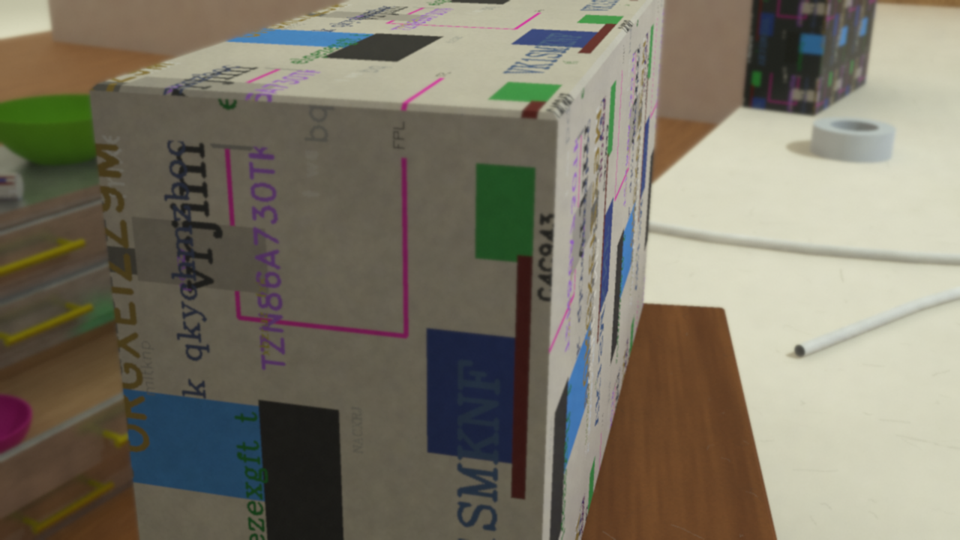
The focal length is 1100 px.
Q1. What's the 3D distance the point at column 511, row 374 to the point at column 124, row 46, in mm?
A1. 5372 millimeters.

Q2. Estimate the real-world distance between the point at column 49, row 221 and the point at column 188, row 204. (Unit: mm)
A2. 1297 millimeters.

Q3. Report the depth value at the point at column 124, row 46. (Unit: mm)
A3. 5145 millimeters.

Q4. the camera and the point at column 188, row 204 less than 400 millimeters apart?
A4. Yep.

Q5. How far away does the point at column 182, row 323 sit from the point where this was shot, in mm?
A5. 161 millimeters.

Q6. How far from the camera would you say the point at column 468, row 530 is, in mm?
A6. 162 millimeters.

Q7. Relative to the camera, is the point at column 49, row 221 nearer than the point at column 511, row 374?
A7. Nope.

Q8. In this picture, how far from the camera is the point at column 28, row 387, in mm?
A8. 1445 millimeters.

